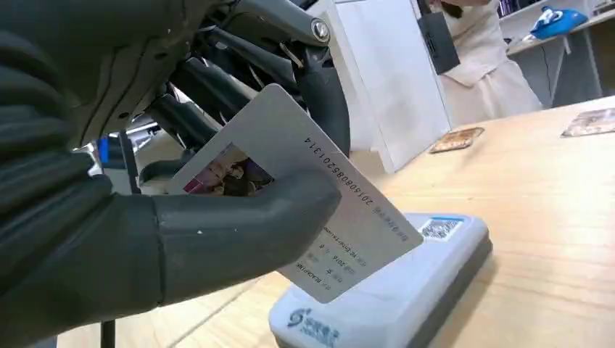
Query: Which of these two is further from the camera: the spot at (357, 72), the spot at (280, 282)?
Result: the spot at (357, 72)
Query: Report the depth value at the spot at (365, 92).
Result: 40.4 centimeters
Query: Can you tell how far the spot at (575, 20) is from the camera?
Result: 186.2 centimeters
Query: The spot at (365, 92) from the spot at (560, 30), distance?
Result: 219.7 centimeters
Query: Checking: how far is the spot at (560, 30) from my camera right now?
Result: 187.7 centimeters
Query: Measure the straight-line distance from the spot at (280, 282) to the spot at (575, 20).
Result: 248.5 centimeters
